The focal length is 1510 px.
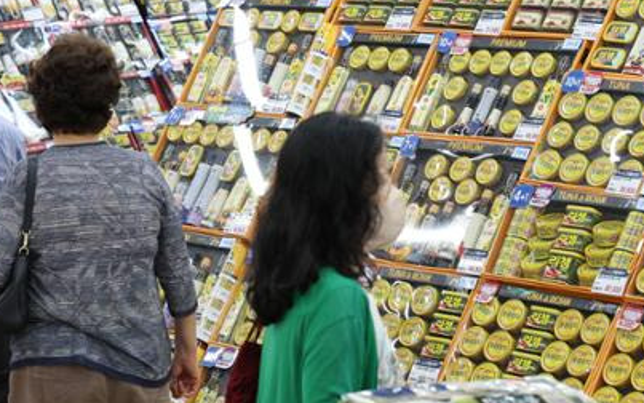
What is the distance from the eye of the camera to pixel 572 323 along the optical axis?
4.38 metres

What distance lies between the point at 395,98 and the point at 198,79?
103cm

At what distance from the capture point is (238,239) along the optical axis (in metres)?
5.31

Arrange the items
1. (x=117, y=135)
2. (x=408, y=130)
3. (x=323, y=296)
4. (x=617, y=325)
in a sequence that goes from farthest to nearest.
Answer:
(x=117, y=135), (x=408, y=130), (x=617, y=325), (x=323, y=296)

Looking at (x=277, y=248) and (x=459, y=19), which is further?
(x=459, y=19)

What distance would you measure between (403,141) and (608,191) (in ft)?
2.69

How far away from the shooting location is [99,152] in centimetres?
414

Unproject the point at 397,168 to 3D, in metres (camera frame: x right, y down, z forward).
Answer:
(0.25, -0.11, 5.06)

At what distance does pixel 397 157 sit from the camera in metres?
5.05

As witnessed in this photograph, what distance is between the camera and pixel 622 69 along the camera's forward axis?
186 inches

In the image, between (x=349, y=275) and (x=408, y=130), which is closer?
(x=349, y=275)

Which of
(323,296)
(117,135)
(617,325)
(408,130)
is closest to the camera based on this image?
(323,296)

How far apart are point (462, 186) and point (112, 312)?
132cm

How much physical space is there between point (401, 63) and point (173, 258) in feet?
4.58

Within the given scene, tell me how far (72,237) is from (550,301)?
1.41 metres

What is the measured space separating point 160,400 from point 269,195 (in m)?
1.51

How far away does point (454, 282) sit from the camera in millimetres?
4678

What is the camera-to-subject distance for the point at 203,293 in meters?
5.31

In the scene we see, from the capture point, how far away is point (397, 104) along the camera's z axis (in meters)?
5.20

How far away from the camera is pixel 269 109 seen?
5.60 m

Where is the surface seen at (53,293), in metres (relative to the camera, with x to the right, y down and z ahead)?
(-0.72, 0.25, 4.09)

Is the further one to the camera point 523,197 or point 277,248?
point 523,197

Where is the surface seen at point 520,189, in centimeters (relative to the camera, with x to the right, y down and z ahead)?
(61, -4, 463)
